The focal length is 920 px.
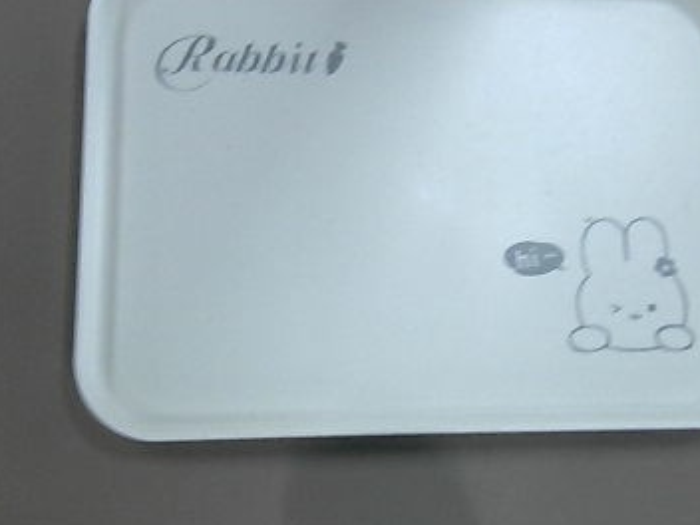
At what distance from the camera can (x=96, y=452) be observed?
0.37 metres

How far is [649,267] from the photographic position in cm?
44.3

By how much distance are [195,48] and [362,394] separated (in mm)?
177

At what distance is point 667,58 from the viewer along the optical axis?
47.7 centimetres

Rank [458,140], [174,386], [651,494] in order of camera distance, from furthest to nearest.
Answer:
[458,140]
[651,494]
[174,386]

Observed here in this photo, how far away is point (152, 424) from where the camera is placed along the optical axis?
1.249 feet

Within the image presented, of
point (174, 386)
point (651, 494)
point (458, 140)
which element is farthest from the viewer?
point (458, 140)

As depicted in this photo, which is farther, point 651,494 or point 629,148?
point 629,148

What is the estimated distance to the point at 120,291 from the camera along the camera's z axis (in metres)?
0.40

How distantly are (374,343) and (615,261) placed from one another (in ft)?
0.41

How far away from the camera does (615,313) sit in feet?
1.42

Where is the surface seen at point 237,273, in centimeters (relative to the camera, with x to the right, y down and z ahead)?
(-4.9, 0.5, 40.6)

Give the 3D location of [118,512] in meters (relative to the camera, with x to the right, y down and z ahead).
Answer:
(-0.094, 0.101, 0.369)

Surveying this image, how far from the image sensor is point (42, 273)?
0.39 metres

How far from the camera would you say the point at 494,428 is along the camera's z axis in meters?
0.41

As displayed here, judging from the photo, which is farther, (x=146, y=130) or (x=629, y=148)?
(x=629, y=148)

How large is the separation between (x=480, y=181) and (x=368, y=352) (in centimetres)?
10.0

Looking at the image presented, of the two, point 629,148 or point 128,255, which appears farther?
point 629,148

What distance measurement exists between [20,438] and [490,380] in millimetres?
202

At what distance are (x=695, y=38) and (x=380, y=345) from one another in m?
0.23

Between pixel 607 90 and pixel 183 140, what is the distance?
209 mm

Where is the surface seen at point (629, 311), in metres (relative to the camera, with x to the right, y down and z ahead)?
(0.131, 0.023, 0.435)

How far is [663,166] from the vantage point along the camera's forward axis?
1.508 ft
